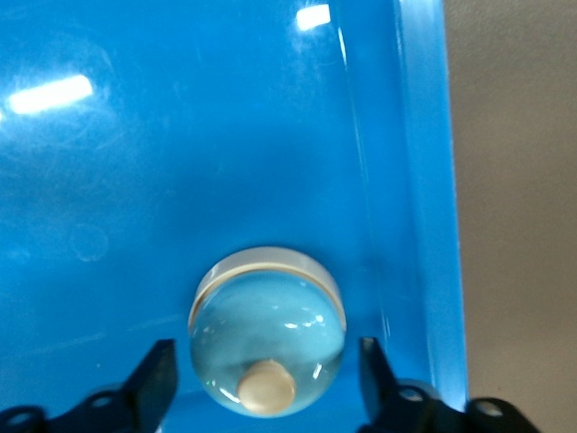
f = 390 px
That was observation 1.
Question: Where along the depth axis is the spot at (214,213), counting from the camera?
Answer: 15.5 centimetres

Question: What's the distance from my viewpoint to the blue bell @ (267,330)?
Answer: 13.2 centimetres

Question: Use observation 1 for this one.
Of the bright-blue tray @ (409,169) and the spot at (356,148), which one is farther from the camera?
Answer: the spot at (356,148)

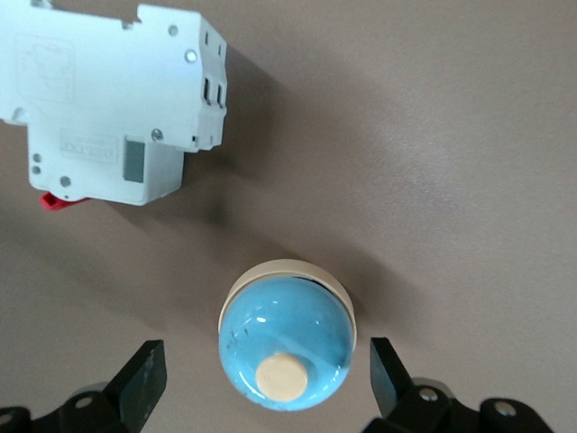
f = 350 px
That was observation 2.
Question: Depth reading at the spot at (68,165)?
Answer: 12.2 centimetres

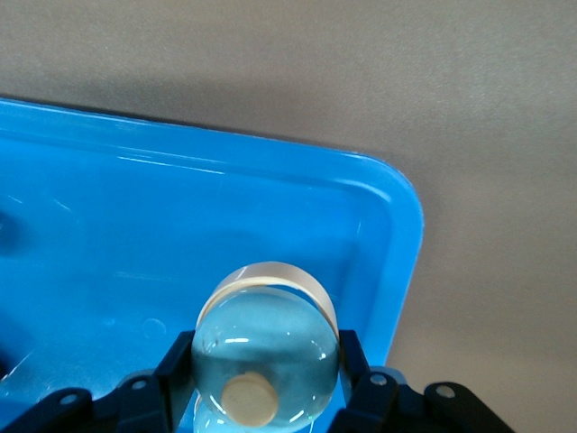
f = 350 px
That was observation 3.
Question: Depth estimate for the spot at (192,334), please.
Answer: 14.9 centimetres

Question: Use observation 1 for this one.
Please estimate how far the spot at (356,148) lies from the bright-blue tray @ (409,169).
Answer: 2.8 centimetres

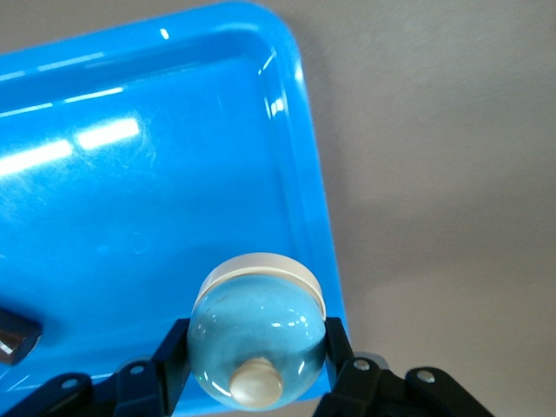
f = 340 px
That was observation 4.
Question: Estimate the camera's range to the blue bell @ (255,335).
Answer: 12.3 centimetres

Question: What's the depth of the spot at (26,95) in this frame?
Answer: 21.5 centimetres

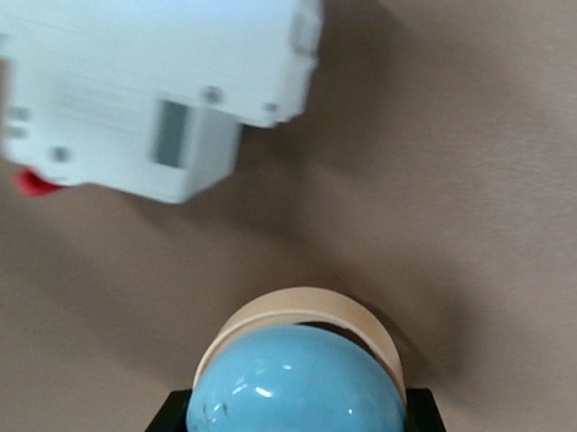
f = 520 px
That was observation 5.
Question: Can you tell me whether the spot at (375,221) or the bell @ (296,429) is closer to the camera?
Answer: the bell @ (296,429)

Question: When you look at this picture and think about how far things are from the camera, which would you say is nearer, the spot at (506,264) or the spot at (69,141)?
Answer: the spot at (69,141)

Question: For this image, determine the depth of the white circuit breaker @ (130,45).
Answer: 11.3 centimetres

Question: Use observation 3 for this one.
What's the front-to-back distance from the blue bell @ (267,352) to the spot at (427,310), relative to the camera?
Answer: 9.1 centimetres

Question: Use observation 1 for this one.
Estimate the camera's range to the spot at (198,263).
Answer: 16.2 centimetres

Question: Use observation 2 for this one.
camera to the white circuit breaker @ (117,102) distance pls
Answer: 11.6 centimetres

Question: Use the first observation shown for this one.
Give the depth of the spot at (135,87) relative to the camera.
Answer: 13.8 centimetres

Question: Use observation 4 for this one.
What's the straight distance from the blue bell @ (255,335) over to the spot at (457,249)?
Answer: 18.5 centimetres

